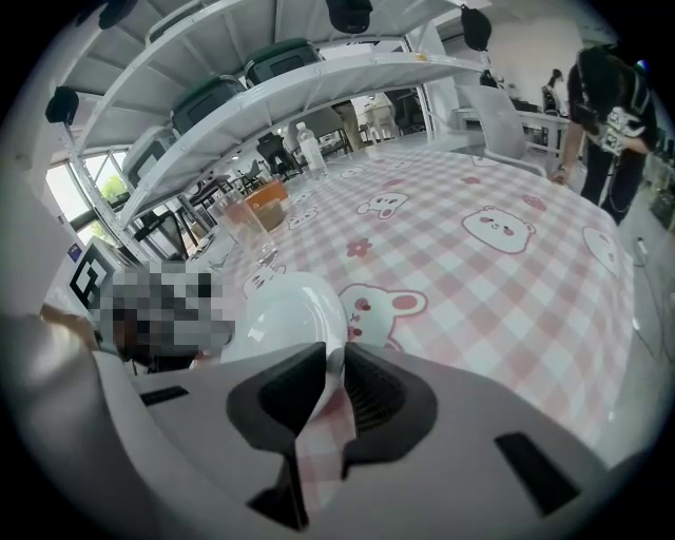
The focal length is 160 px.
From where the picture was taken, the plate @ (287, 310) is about 15.5 cm away.
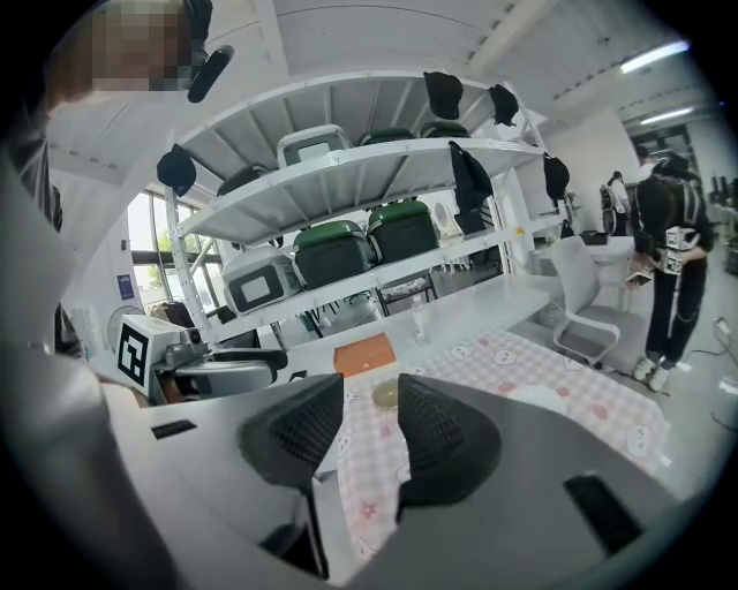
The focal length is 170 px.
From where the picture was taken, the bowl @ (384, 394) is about 49.1 cm away.
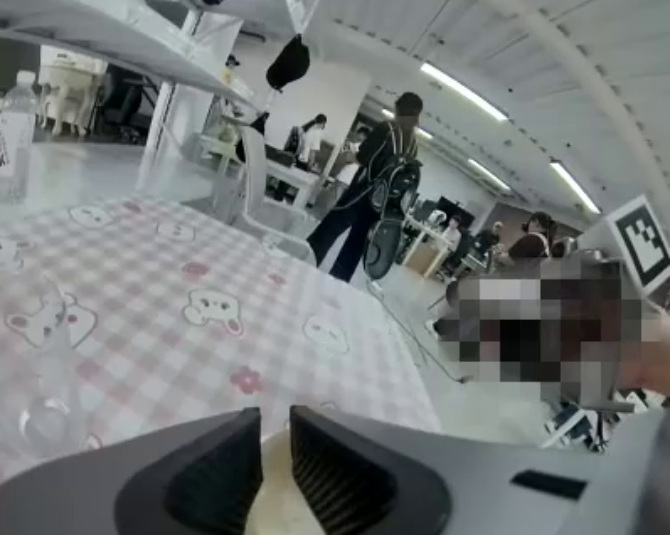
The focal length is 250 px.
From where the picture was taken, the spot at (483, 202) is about 495.5 cm away.
